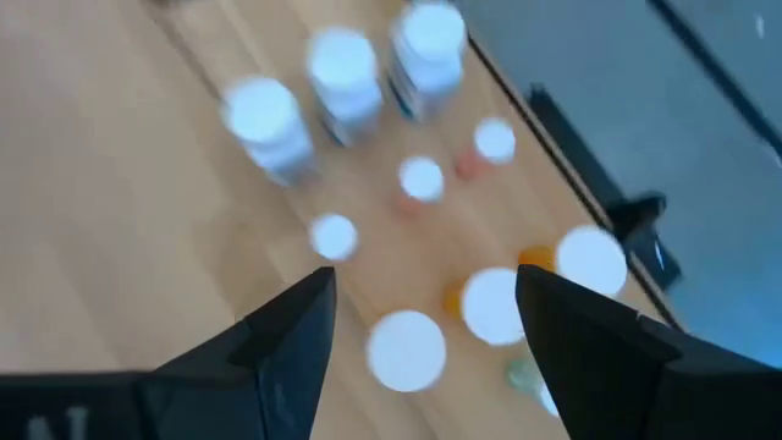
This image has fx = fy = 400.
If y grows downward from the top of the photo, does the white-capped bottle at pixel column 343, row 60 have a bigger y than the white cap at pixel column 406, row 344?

no

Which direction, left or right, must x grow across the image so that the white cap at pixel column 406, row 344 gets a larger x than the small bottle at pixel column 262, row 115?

right

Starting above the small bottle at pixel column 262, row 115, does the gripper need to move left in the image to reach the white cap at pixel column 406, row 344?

no

